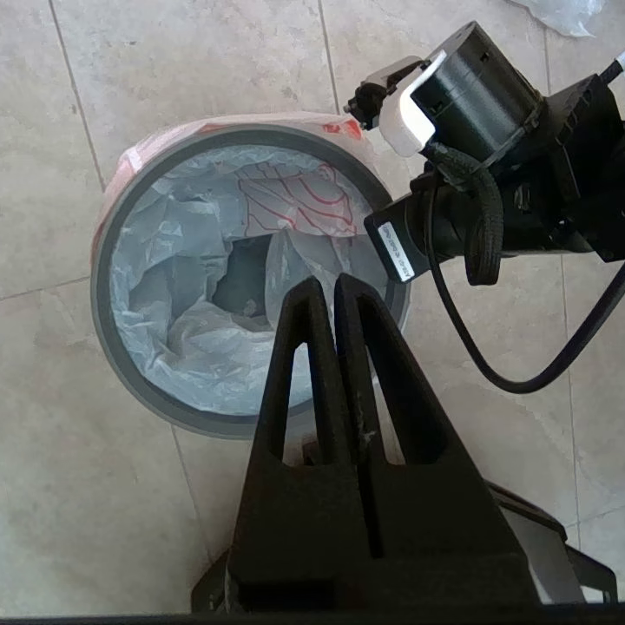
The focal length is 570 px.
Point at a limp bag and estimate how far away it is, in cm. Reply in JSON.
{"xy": [246, 222], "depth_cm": 54.8}
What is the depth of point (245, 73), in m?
0.678
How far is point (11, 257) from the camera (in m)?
0.677
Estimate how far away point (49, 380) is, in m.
0.718
